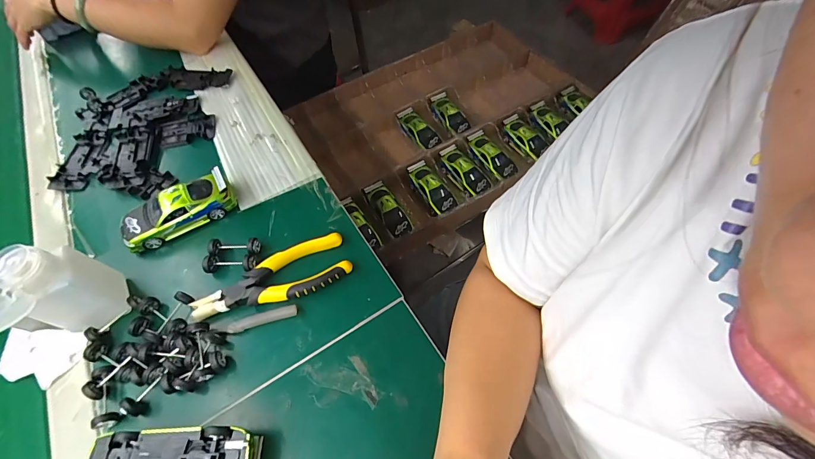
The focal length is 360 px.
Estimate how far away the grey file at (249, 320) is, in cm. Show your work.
Edges: (214, 331), (298, 310)
Physical span parallel to the image plane ≈ 8.9 cm
Span in the image = √((298 - 214)² + (331 - 310)²) = 87 px
Distance = focal length × physical span / span in the image = 360 × 8.9 / 87 = 36.8 cm
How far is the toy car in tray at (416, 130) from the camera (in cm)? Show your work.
Edges: (400, 112), (434, 146)
Physical span parallel to the image plane ≈ 10.7 cm
Span in the image = √((434 - 400)² + (146 - 112)²) = 48 px
Distance = focal length × physical span / span in the image = 360 × 10.7 / 48 = 80.2 cm
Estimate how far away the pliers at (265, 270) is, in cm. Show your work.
Edges: (191, 320), (350, 261)
Physical span parallel to the image plane ≈ 18.0 cm
Span in the image = √((350 - 191)² + (320 - 261)²) = 170 px
Distance = focal length × physical span / span in the image = 360 × 18.0 / 170 = 38.1 cm
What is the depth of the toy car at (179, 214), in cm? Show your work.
Edges: (122, 239), (231, 187)
Physical span parallel to the image plane ≈ 14.2 cm
Span in the image = √((231 - 122)² + (239 - 187)²) = 121 px
Distance = focal length × physical span / span in the image = 360 × 14.2 / 121 = 42.2 cm
